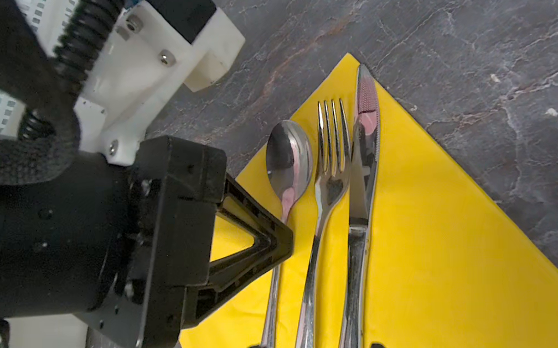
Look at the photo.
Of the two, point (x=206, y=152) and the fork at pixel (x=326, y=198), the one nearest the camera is point (x=206, y=152).
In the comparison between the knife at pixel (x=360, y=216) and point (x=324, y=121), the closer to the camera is the knife at pixel (x=360, y=216).
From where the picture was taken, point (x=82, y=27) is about 108 millimetres away.
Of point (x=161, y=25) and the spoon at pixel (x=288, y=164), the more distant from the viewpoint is the spoon at pixel (x=288, y=164).
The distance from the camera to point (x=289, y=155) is 225 millimetres.
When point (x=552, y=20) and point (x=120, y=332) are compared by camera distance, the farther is point (x=552, y=20).
